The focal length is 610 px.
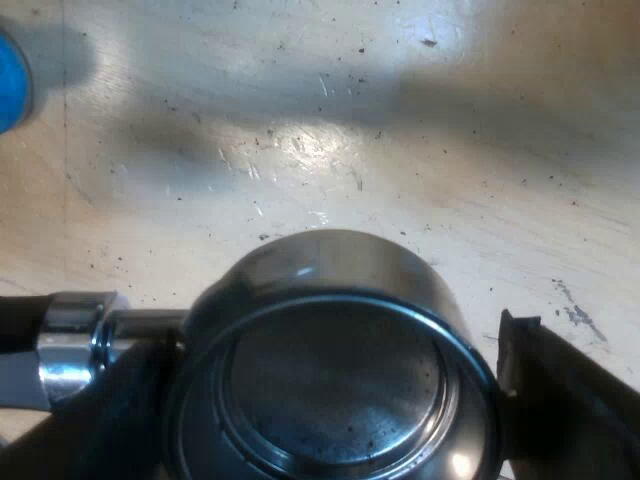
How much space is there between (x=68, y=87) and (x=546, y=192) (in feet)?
0.652

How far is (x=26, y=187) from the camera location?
286mm

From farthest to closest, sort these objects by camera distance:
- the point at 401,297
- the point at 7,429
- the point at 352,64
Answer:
the point at 7,429 → the point at 352,64 → the point at 401,297

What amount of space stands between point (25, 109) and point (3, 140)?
0.076 ft

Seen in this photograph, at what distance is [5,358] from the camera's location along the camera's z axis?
0.432 ft

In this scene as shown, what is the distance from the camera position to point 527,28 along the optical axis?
0.682ft

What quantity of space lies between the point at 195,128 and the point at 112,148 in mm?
42

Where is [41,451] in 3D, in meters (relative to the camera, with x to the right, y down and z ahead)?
(-0.033, 0.023, 0.071)

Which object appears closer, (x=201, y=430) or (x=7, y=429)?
(x=201, y=430)

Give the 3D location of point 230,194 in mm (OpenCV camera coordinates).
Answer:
(-42, -24, 261)

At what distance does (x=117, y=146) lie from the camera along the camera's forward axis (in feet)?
0.871

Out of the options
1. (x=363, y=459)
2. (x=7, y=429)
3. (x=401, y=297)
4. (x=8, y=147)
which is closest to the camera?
(x=401, y=297)

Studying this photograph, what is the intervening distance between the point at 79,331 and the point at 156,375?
46mm

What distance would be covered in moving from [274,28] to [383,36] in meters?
0.041

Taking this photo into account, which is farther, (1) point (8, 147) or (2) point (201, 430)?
(1) point (8, 147)

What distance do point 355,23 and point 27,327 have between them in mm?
152

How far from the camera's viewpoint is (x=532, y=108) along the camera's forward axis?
218mm

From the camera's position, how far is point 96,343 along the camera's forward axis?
0.434ft

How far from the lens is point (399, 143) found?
0.234m

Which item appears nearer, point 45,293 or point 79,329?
point 79,329

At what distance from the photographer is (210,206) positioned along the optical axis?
26.6cm

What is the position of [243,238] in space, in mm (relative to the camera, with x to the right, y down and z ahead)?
(-38, -5, 268)

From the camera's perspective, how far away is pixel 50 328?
0.434 ft
